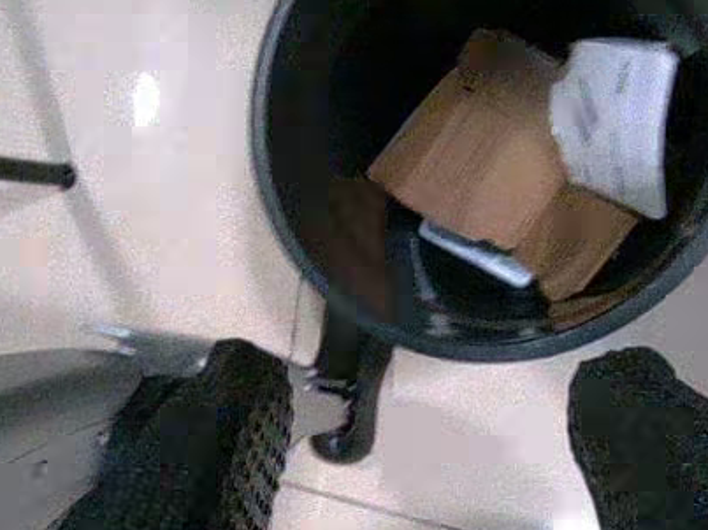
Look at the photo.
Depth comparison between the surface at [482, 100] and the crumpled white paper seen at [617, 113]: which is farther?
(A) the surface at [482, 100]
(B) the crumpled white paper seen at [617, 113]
A
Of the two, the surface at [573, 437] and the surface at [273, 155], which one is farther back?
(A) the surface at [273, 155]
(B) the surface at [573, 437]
A
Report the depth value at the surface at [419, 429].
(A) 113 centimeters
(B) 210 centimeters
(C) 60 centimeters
C
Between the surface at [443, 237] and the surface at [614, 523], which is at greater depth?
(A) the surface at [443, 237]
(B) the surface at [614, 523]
A
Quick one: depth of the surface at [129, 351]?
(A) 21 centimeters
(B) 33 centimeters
B
